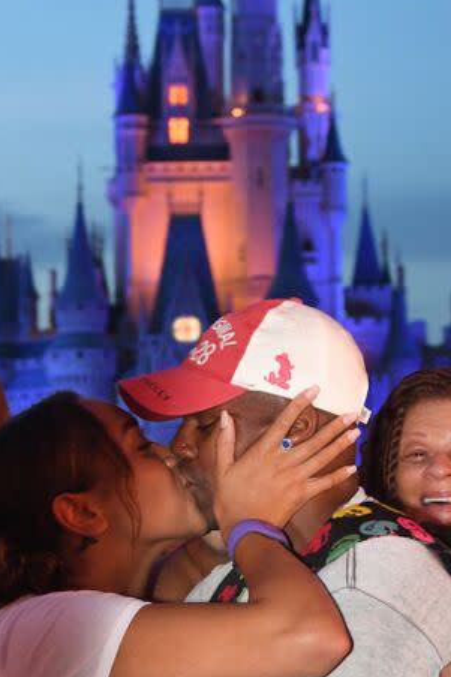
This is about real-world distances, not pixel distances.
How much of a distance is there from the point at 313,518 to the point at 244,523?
0.25 meters

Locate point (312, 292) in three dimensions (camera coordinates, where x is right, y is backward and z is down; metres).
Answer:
(3.54, -71.24, -1.87)

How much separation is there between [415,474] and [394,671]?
0.72 metres

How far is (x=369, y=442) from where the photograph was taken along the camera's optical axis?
10.00 ft

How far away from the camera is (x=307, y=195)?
77233 millimetres

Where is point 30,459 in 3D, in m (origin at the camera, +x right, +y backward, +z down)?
(-0.30, -2.67, 0.18)

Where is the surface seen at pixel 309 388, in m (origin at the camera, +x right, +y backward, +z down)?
(0.12, -2.51, 0.07)

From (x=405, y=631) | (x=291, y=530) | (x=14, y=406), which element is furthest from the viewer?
(x=14, y=406)

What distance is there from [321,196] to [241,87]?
6.01 meters

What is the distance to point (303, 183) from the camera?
254 ft

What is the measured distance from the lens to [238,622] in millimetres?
2262

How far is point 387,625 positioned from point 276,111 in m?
73.1

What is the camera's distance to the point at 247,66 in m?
75.9

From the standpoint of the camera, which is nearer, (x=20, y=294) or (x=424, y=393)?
(x=424, y=393)

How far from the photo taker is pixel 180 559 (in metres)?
3.32

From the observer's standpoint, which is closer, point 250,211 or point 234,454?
point 234,454

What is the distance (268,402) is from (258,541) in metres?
0.24

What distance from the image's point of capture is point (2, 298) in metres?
77.6

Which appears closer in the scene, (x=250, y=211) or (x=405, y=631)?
(x=405, y=631)

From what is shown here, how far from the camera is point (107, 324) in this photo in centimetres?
7348

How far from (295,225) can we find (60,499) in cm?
6849

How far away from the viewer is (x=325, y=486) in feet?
8.11

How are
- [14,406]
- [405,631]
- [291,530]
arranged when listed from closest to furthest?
[405,631] < [291,530] < [14,406]
